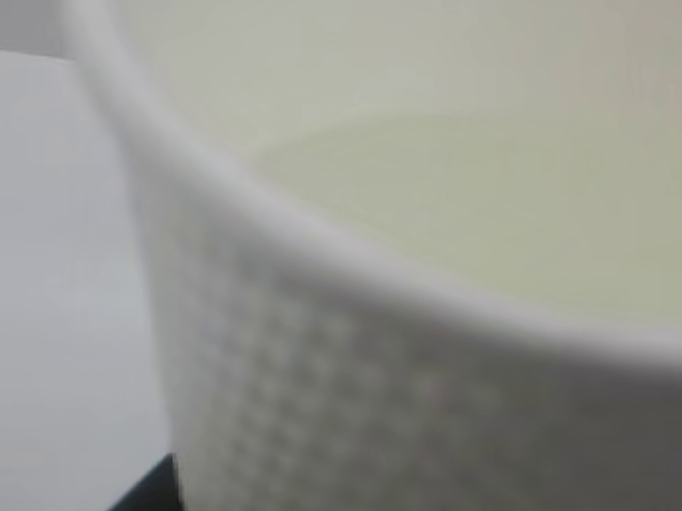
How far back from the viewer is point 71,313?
433 millimetres

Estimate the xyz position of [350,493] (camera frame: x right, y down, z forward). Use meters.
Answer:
(0.001, 0.016, 0.065)

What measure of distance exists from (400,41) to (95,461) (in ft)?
0.905

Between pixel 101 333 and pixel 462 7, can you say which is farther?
pixel 101 333

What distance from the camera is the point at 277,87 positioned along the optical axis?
0.383 feet

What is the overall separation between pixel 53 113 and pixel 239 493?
1.808ft

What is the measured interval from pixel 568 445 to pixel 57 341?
1.260 feet

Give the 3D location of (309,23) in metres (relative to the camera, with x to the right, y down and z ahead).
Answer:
(-0.004, -0.027, 0.115)

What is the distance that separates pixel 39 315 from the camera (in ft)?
1.418

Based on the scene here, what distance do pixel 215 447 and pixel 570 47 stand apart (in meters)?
0.070

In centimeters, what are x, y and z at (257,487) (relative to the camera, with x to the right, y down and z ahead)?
(-0.6, 1.7, 7.2)

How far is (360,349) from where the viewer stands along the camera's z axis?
5.7 centimetres

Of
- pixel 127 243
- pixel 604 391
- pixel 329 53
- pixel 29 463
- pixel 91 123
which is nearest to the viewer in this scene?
pixel 604 391

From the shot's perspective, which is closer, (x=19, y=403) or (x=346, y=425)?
(x=346, y=425)

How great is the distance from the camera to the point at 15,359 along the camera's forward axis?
0.409m

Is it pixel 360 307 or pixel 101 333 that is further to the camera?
pixel 101 333

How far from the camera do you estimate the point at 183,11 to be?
0.333 ft

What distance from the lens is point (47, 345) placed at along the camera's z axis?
41.5cm

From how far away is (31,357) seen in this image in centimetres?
41.0

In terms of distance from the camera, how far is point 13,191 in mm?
520

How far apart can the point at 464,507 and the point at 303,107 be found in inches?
2.69

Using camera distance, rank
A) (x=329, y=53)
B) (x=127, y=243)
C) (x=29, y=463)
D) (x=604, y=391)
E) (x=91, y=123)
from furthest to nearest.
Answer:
(x=91, y=123), (x=127, y=243), (x=29, y=463), (x=329, y=53), (x=604, y=391)
